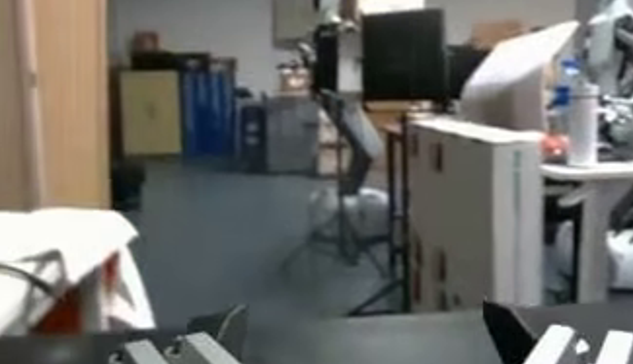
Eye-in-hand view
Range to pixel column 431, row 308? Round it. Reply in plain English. The estimated depth of pixel column 431, row 308 from the camera is 189 cm.
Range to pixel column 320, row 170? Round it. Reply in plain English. The estimated depth of pixel column 320, row 170 from the camera is 634 cm.
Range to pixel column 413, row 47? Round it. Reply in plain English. The estimated depth of pixel column 413, row 47 from the camera is 221 cm.
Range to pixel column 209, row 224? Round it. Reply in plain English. The estimated depth of pixel column 209, row 224 from the camera is 437 cm.
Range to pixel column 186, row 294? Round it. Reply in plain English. The estimated depth of pixel column 186, row 294 from the camera is 305 cm.
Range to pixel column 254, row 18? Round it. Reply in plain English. The estimated depth of pixel column 254, row 18 from the camera is 791 cm.
